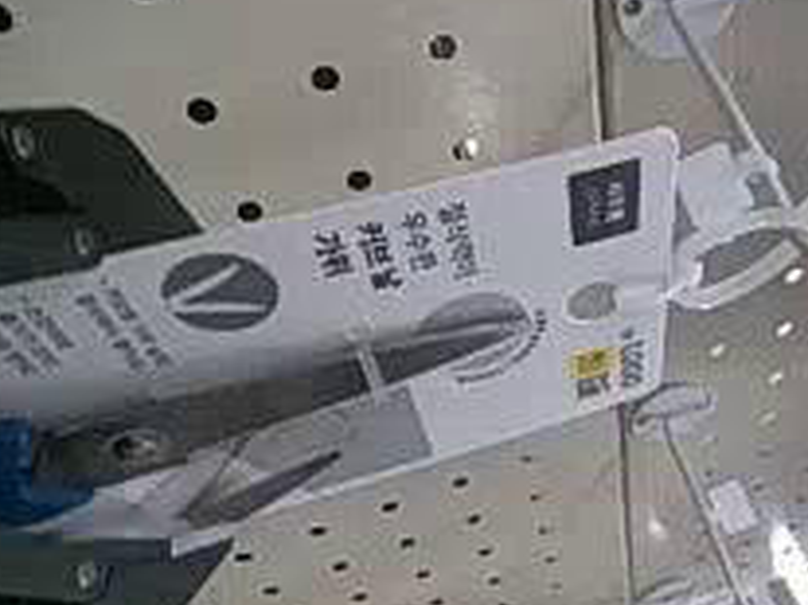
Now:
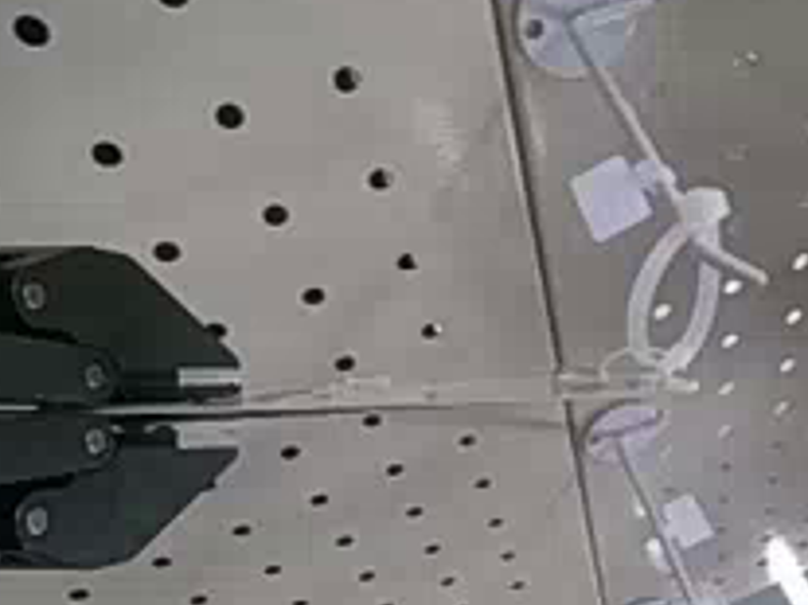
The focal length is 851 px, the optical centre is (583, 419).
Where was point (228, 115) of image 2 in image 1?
[324, 77]
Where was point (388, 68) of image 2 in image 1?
[483, 33]
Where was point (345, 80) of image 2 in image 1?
[440, 48]
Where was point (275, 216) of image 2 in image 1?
[358, 181]
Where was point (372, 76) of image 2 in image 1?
[467, 44]
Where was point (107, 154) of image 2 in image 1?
[203, 111]
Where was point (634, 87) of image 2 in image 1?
[722, 71]
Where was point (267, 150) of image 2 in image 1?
[357, 115]
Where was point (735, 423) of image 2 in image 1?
[780, 411]
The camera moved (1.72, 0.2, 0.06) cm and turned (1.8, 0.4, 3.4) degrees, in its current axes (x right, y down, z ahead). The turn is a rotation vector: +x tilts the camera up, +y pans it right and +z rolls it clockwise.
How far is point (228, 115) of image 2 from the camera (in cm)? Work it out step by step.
Same point in image 1: (324, 77)
Lens distortion: small
Corrected for the turn = (324, 77) rotated by (-1.8, -0.4, -3.4) degrees = (302, 123)
Shift in x = 302 − 228 = 74 px
Pixels from centre = 302 − 583 = -281 px
Depth = (focal length × move right − pixels from centre × move ahead) / shift = (851 × 1.72 − (-281) × 0.06) / 74 = (1463.72 − (-16.86)) / 74 = 1480.58 / 74 = 20.0 cm
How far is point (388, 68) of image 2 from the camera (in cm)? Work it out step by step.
Same point in image 1: (483, 33)
Lens distortion: small
Corrected for the turn = (483, 33) rotated by (-1.8, -0.4, -3.4) degrees = (457, 71)
Shift in x = 457 − 388 = 69 px
Pixels from centre = 457 − 583 = -126 px
Depth = (focal length × move right − pixels from centre × move ahead) / shift = (851 × 1.72 − (-126) × 0.06) / 69 = (1463.72 − (-7.56)) / 69 = 1471.28 / 69 = 21.3 cm
